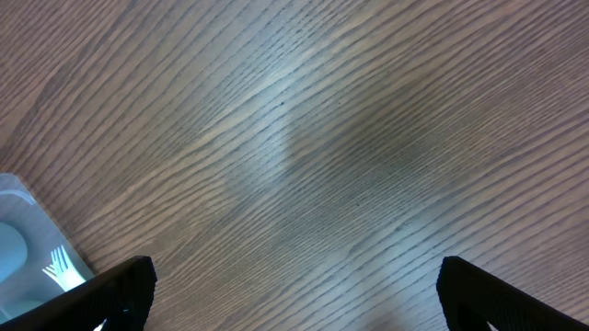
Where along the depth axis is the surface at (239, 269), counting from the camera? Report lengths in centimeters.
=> 29.0 centimeters from the camera.
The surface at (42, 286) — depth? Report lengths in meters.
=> 0.314 meters.
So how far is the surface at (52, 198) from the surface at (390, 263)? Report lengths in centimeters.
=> Roughly 33.3 centimeters in a straight line.
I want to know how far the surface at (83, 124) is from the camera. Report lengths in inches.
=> Maybe 10.7 inches.
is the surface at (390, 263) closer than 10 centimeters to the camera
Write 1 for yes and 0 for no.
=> 0
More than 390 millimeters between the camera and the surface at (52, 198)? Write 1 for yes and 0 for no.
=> 0
